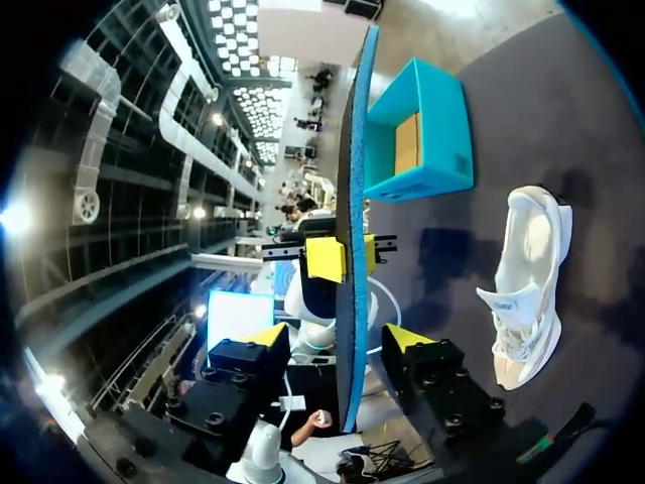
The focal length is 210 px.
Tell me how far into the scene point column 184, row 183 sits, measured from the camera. It's 504.4cm away.
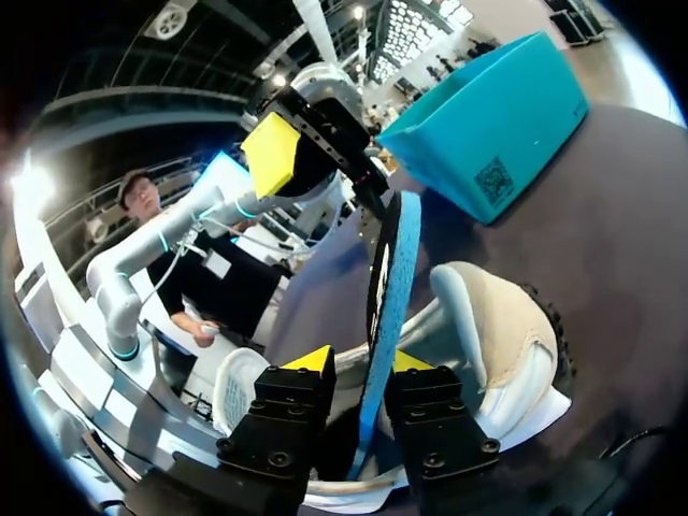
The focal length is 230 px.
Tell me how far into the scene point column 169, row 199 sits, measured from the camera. It's 465.8cm away.
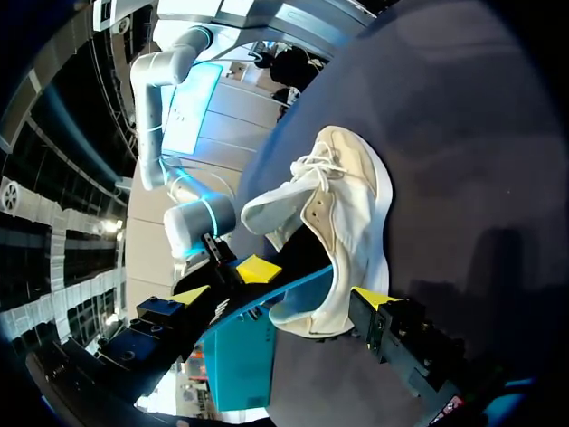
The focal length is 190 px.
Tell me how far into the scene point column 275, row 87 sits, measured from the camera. It's 272.3cm away.
